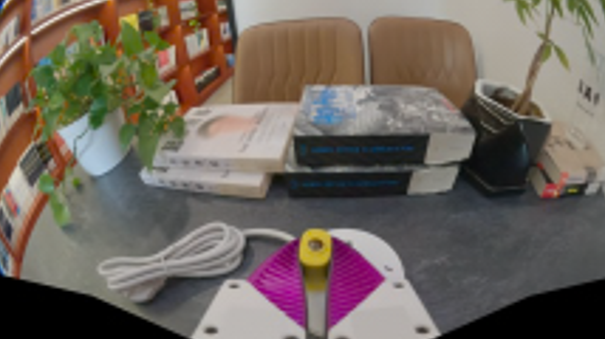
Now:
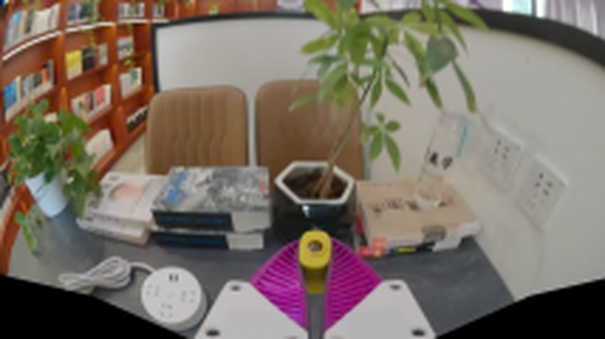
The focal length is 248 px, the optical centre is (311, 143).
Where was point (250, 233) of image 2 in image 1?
[445, 166]
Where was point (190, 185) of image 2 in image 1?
[348, 102]
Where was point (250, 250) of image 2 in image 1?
[434, 193]
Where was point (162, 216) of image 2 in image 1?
[312, 145]
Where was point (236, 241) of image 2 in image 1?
[421, 181]
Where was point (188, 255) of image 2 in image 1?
[344, 209]
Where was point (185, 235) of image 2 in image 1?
[344, 176]
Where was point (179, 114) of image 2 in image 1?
[277, 49]
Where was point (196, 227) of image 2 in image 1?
[368, 161]
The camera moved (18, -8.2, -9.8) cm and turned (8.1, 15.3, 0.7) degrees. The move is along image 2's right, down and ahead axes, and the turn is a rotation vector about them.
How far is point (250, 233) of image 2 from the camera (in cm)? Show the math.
In image 1: (445, 166)
Lens distortion: too large to triangulate
Estimated depth ~ 37.5 cm
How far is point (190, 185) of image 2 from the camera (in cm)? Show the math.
In image 1: (348, 102)
Lens distortion: too large to triangulate
Estimated depth ~ 40.3 cm
